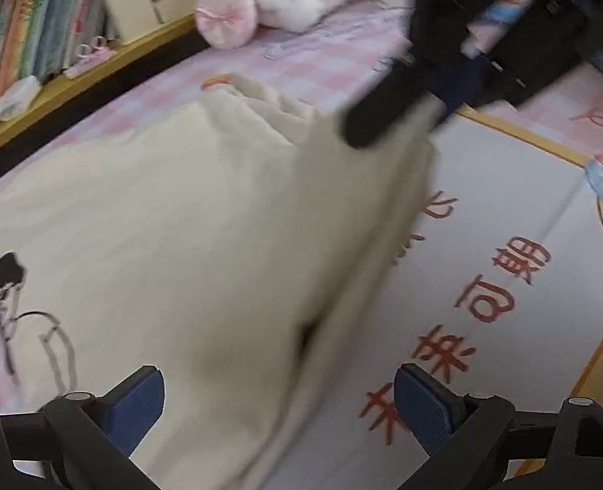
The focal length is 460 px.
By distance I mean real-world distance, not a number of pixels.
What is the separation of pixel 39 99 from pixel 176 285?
36.3 cm

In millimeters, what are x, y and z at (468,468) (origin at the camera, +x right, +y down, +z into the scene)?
(29, 37, 67)

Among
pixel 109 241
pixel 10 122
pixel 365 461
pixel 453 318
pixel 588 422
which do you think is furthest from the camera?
pixel 10 122

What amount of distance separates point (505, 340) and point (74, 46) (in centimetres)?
57.4

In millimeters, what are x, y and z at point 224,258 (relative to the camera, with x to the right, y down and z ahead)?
(-47, 8, 278)

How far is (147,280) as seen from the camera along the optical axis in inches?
11.05

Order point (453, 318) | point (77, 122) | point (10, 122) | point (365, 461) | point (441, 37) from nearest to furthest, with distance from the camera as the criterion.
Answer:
point (441, 37) < point (365, 461) < point (453, 318) < point (10, 122) < point (77, 122)

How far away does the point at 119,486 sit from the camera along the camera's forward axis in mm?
62

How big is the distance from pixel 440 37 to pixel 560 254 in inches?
6.47

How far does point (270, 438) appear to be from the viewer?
0.20 m

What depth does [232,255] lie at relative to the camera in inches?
10.96

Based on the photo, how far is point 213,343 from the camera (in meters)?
0.24

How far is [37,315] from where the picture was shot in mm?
272

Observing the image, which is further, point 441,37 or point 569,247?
point 569,247

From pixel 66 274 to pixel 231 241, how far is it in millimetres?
126

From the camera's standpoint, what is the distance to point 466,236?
0.26 m

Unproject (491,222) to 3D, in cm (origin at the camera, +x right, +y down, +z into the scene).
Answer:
(11.5, -1.4, 26.0)

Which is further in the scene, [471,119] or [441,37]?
[471,119]

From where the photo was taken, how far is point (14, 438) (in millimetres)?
70

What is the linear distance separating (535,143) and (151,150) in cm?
31.2

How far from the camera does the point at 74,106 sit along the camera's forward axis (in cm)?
49.1

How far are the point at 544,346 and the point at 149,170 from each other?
31.3cm

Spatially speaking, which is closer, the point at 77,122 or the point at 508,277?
the point at 508,277
